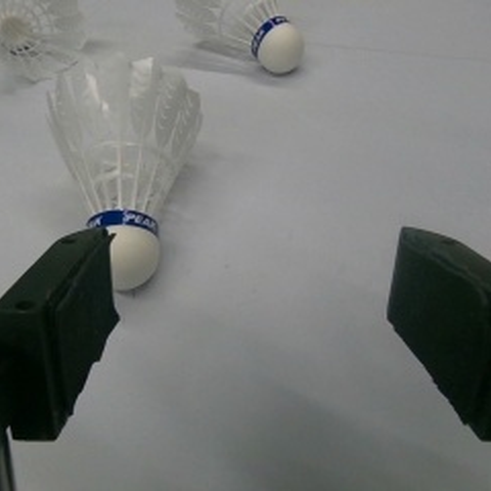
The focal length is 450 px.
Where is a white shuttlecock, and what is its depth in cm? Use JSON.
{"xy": [125, 111], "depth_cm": 15.9}
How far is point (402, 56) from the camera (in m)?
0.247
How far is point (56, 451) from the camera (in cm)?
12.7
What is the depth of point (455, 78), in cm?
22.6
